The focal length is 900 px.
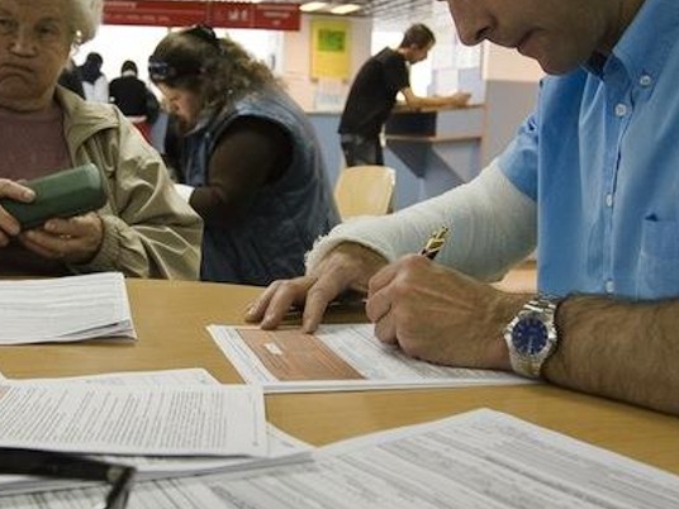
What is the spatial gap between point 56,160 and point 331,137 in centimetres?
546

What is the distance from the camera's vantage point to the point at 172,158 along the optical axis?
3547 millimetres

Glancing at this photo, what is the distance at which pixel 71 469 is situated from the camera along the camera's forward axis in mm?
543

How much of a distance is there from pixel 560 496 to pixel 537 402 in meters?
0.25

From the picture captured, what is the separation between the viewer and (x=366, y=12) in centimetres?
1688

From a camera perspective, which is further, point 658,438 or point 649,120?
point 649,120

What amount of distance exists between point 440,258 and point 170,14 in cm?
1238

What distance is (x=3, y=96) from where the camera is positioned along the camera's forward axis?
1894 mm

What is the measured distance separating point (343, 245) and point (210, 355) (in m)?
0.32

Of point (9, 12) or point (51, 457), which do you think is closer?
point (51, 457)

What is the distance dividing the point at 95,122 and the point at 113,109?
0.10 meters

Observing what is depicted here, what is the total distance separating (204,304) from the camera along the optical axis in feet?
4.20

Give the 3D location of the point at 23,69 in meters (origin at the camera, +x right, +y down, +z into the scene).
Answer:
(-0.67, -0.39, 1.87)

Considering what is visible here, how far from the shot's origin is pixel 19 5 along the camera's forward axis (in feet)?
6.14

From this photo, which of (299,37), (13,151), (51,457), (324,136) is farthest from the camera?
(299,37)

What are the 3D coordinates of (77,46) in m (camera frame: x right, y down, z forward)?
(-0.61, -0.49, 2.06)

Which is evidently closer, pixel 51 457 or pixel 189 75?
pixel 51 457

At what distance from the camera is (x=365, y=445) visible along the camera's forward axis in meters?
0.70

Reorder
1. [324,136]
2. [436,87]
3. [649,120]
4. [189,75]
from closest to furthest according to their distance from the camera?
[649,120] → [189,75] → [324,136] → [436,87]

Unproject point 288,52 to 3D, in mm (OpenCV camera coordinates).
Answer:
(-970, -3811, 16853)

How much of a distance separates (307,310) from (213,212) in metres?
1.44

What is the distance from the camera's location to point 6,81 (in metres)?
1.87

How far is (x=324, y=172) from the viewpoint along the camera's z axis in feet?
8.97
